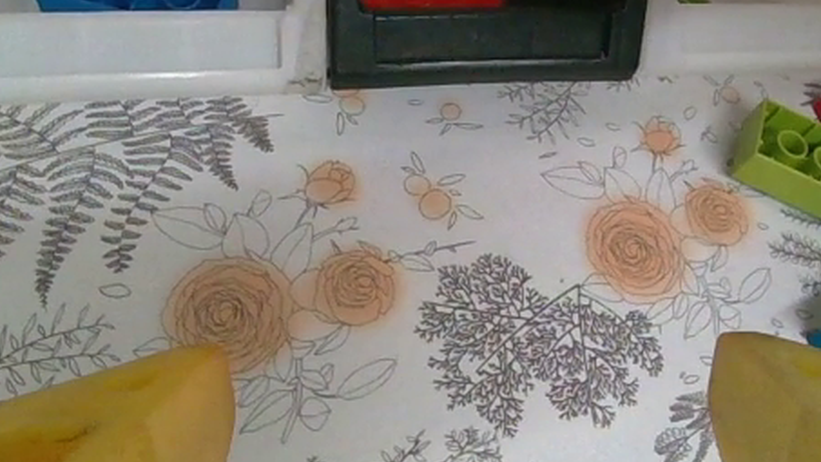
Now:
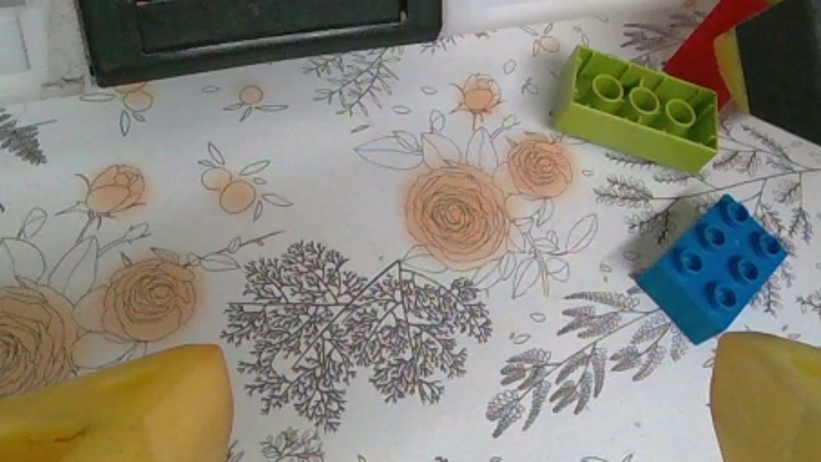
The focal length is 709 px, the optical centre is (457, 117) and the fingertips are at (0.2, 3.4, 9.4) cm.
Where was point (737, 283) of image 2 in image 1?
out of view
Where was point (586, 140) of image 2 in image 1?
[764, 193]
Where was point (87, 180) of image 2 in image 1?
[307, 171]
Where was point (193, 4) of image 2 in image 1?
[421, 23]
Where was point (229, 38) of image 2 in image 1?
[448, 58]
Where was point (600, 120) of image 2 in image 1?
[783, 174]
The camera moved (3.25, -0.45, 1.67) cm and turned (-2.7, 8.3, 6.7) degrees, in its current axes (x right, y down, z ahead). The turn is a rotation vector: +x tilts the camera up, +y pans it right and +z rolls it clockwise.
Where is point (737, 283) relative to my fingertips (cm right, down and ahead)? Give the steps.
In image 1: out of view, so can't triangulate
Depth by eye ≈ 25.1 cm
Right of the camera ≈ 10.0 cm
Down from the camera ≈ 6.0 cm
From the fingertips = (right, down, depth) − fingertips = (10.0, 6.0, 25.1) − (0.2, 3.4, 9.4) = (9.8, 2.6, 15.7) cm
If I closed now, would that point be between the fingertips? no
